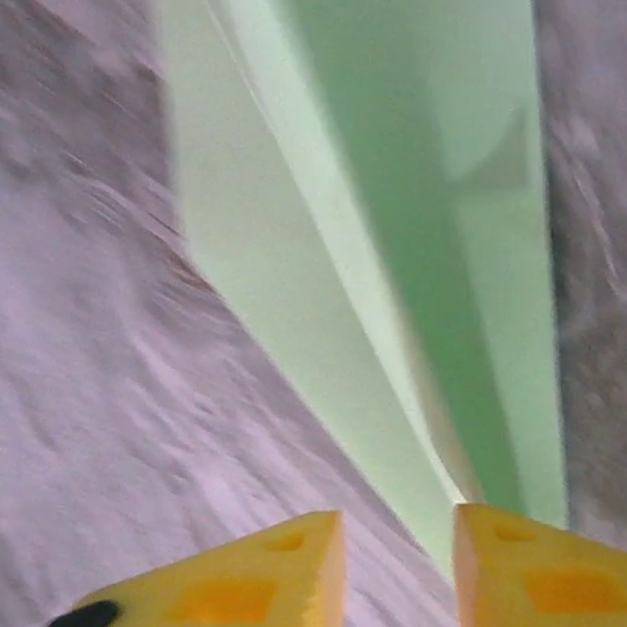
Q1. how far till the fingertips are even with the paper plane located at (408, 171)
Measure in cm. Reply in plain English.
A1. 4.1 cm from the fingertips.

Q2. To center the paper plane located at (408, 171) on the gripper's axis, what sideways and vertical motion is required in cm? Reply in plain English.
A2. Adjust 0.2 cm right and 4.8 cm up.

